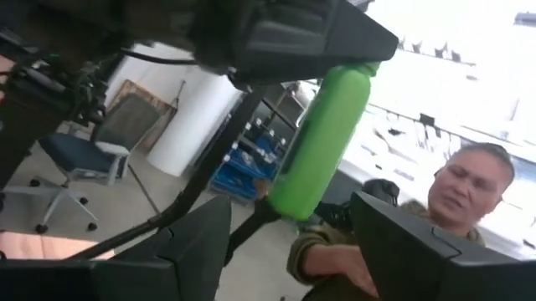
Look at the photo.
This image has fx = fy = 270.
Is the green Pert bottle more than 1.1 cm wide, edge to edge? Reply YES or NO.
YES
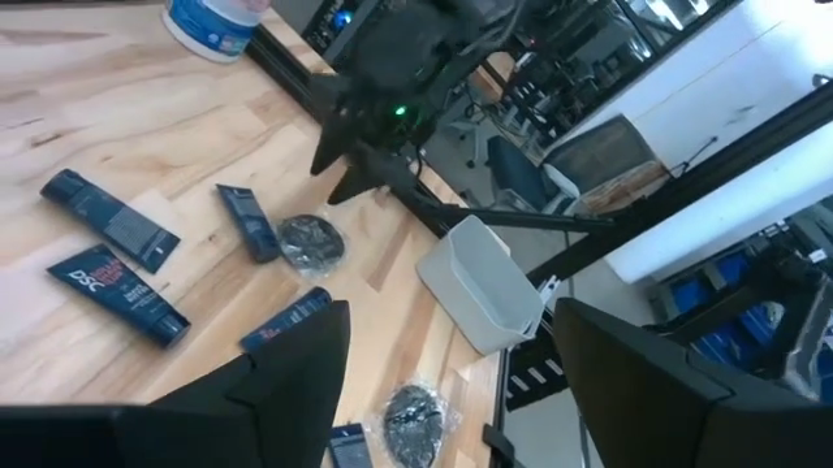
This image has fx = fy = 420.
Is the grey bin more than 9 cm wide, edge to edge? Reply YES or NO.
YES
